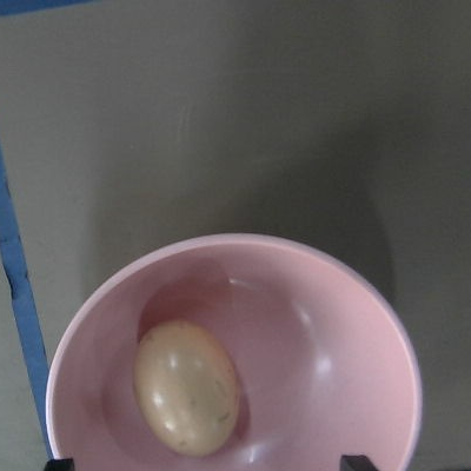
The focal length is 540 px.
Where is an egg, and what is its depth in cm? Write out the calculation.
Location: (186, 385)
Edge pixels: (186, 322), (186, 453)
Apparent size = 453 - 322 = 131 px
Actual size ≈ 5.4 cm
Distance from the camera = focal length · actual size / apparent size = 540 · 5.4 / 131 = 22.3 cm
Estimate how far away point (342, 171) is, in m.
0.223
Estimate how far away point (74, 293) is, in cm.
23.8
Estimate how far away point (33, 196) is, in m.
0.227
